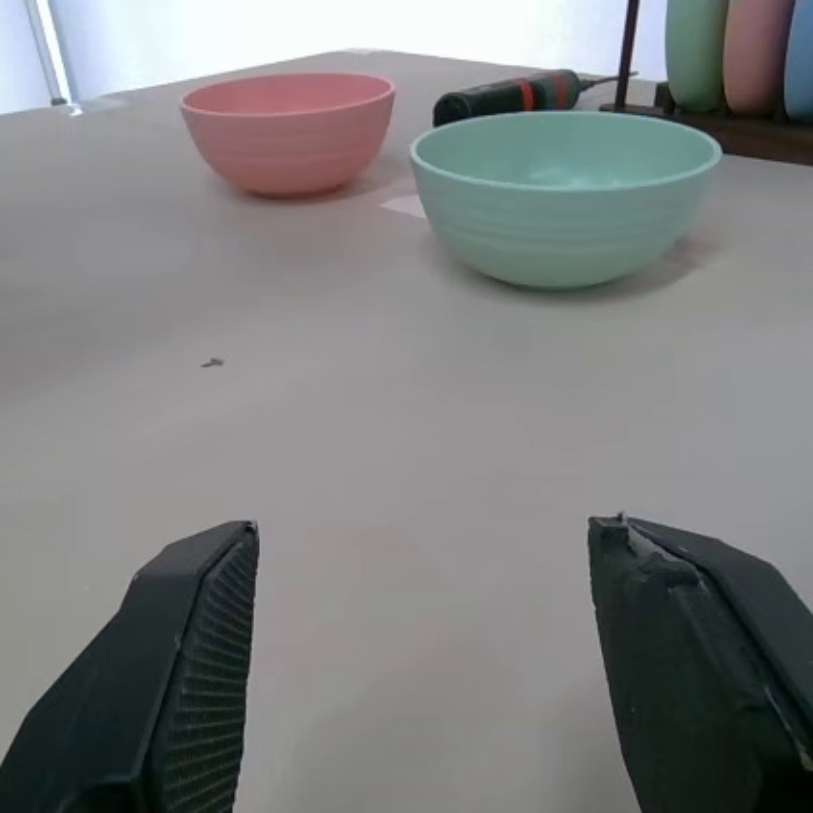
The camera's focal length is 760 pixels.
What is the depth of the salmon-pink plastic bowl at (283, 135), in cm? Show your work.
Actual span ≈ 10.7 cm
Endpoints: (193, 135), (383, 135)
Apparent span = 383 - 193 = 190 px
Depth = focal length × actual span / apparent span = 760 × 10.7 / 190 = 42.8 cm
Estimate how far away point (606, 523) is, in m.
0.100
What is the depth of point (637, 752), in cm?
8.4
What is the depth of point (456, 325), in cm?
31.2
